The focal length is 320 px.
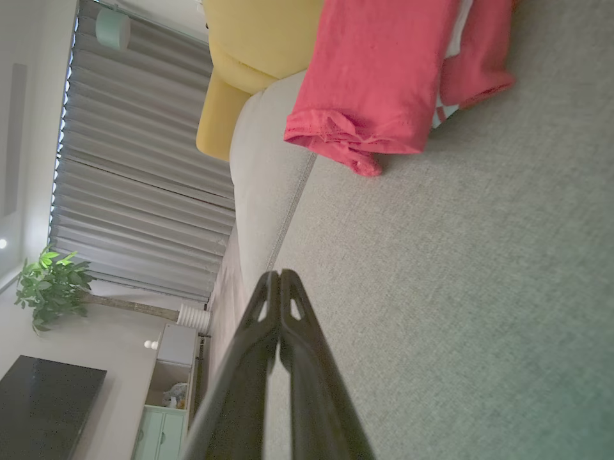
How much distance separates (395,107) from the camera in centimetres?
17.5

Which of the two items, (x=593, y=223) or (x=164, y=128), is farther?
(x=164, y=128)

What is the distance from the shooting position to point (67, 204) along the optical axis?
3.35 meters

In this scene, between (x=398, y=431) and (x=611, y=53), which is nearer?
(x=611, y=53)

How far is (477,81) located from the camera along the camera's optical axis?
0.16 metres

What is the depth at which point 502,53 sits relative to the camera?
15.7 cm

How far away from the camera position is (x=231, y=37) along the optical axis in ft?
3.44

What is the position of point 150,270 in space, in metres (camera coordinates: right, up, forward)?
(-1.994, -0.513, 3.821)

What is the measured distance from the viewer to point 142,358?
2.86 meters

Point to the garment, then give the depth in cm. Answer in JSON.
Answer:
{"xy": [378, 77], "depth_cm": 19.4}

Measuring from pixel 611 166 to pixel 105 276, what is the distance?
14.801 feet

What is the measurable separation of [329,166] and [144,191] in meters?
3.70

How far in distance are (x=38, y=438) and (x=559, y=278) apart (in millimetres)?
2865

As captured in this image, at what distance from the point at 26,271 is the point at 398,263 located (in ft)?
12.63

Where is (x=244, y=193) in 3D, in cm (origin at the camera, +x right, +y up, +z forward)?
(-20.1, 11.6, 100.9)

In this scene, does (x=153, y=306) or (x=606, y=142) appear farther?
(x=153, y=306)

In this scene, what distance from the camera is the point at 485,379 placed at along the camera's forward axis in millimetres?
129

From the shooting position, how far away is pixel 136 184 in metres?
3.45
